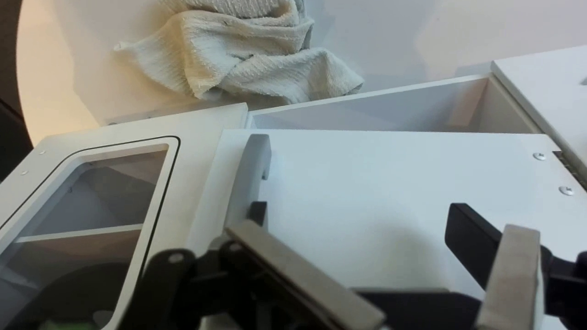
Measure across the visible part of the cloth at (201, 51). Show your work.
Real span: about 22.1 cm
Edges: (124, 51), (329, 51)
Span in pixels = 329 - 124 = 205 px
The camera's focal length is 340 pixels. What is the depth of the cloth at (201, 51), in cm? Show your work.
Distance from the camera = focal length * real span / span in pixels = 340 * 22.1 / 205 = 36.7 cm
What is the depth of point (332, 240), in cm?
18.5
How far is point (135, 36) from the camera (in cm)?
37.5
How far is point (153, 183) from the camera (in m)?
0.372
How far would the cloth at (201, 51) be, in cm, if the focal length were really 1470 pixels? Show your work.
Distance from the camera = focal length * real span / span in pixels = 1470 * 22.1 / 205 = 158.5 cm
